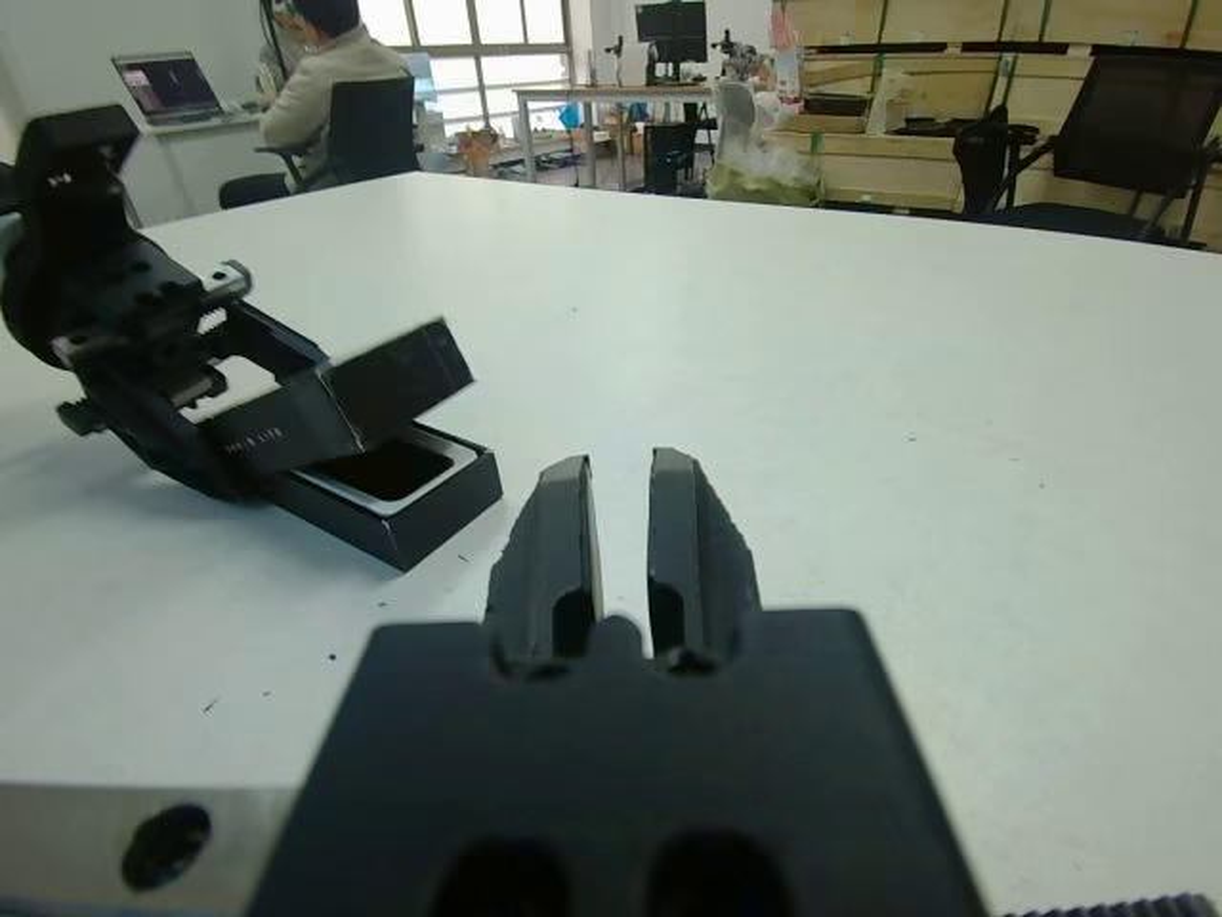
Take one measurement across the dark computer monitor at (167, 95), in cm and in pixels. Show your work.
True span ~ 29.6 cm
Opposite edges: (164, 53), (170, 123)
Span in the image = sqrt((170 - 164)**2 + (123 - 53)**2) = 70 px
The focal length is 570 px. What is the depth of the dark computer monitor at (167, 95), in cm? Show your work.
Depth = focal length * true span / span in the image = 570 * 29.6 / 70 = 241.0 cm
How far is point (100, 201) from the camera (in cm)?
21.0
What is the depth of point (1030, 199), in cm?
192.7
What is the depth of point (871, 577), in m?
0.179
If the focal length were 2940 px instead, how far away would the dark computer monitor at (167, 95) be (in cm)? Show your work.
Depth = focal length * true span / span in the image = 2940 * 29.6 / 70 = 1243.2 cm
